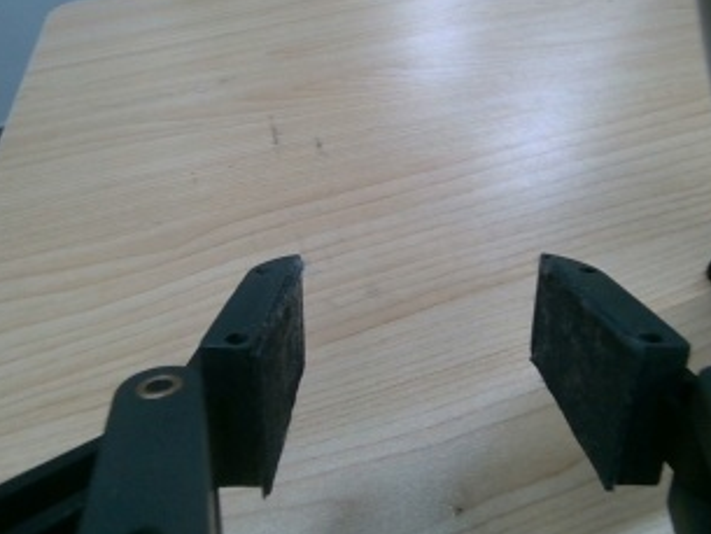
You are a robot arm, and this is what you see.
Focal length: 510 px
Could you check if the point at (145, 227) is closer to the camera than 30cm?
yes
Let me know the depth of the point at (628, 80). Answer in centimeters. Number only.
27.7
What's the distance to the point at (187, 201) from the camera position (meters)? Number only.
0.238
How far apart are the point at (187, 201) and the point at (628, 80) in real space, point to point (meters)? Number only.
0.245
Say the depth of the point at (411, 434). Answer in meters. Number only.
0.152
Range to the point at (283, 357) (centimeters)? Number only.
9.0
